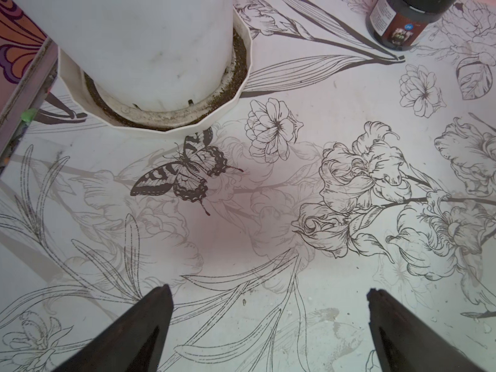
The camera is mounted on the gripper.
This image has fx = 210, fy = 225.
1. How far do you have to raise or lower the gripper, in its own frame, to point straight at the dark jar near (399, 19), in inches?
5.2 inches up
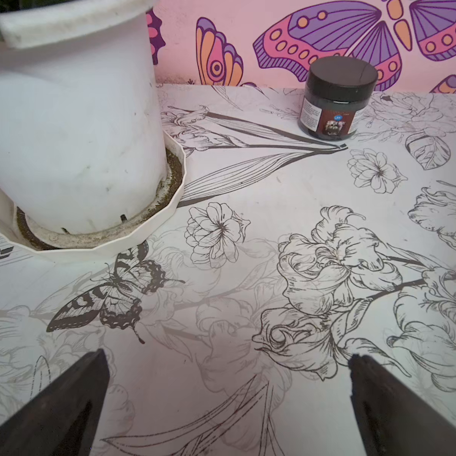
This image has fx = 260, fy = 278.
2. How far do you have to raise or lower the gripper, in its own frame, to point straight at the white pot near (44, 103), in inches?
3.2 inches up
